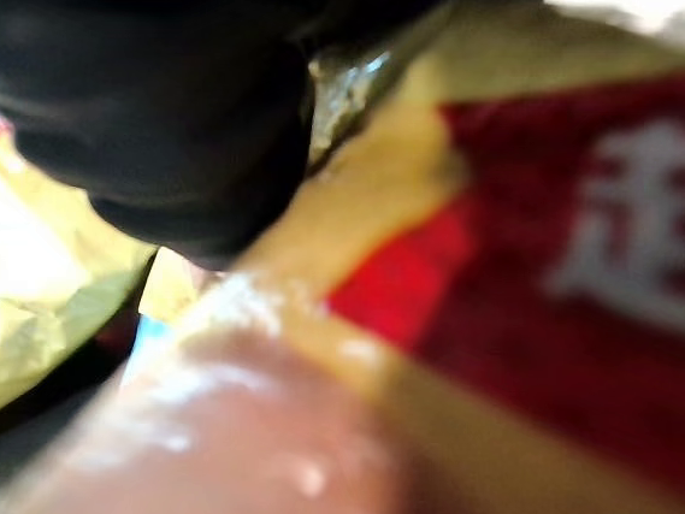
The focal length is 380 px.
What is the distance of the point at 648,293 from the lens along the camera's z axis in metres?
0.080

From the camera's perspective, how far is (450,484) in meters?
0.067

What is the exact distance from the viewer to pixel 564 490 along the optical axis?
0.064m

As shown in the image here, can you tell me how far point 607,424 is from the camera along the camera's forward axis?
0.069 m

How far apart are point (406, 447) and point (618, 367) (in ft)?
0.139

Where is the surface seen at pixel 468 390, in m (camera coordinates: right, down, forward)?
(0.025, 0.027, 0.078)

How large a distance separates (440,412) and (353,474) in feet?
0.068

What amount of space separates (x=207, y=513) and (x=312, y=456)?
0.023 metres

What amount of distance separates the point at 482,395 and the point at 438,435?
0.039 feet

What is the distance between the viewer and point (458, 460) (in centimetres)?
7.0

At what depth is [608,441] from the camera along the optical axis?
67 mm

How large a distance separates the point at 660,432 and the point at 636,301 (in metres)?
0.025

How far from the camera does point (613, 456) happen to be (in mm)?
65

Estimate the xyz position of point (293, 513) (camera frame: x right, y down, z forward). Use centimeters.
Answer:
(-0.9, 4.8, 6.9)

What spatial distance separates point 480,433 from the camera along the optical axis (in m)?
0.072

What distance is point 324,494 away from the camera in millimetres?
70

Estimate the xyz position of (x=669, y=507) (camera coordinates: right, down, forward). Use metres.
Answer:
(0.050, 0.038, 0.059)
